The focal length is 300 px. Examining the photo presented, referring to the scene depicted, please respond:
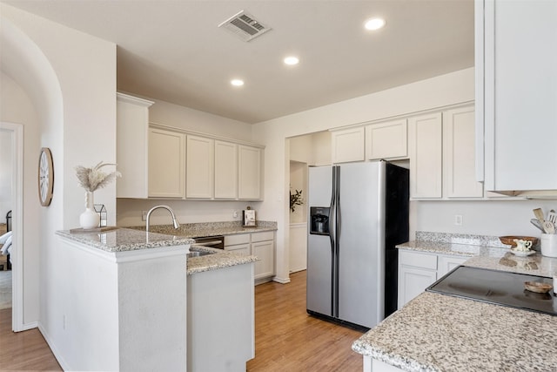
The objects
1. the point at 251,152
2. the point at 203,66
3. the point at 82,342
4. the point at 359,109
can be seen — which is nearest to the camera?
the point at 82,342

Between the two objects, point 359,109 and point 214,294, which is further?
point 359,109

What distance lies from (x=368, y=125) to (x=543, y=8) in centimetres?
327

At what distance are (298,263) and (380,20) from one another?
4.34m

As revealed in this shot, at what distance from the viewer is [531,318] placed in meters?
1.08

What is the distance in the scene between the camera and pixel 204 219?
15.3ft

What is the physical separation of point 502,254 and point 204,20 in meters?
3.10

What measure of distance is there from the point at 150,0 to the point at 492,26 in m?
2.15

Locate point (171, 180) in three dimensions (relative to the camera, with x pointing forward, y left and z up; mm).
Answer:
(3932, 1409, 68)

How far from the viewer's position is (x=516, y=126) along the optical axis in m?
0.55

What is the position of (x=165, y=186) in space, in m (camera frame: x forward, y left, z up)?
(3.88, 1.46, 0.00)

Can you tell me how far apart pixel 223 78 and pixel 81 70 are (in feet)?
4.50

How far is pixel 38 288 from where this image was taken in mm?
3076

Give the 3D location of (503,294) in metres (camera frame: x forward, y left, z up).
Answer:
(1.38, -1.03, -0.50)

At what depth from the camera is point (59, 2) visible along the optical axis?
6.71 ft

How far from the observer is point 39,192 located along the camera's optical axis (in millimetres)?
2877

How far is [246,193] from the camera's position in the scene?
489cm

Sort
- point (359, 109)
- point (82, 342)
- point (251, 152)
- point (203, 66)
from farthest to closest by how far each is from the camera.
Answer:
1. point (251, 152)
2. point (359, 109)
3. point (203, 66)
4. point (82, 342)

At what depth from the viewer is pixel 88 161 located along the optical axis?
7.88ft

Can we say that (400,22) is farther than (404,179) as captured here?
No

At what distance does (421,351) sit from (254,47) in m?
2.55

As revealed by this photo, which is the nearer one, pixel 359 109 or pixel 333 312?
pixel 333 312

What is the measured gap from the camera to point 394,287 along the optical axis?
311cm
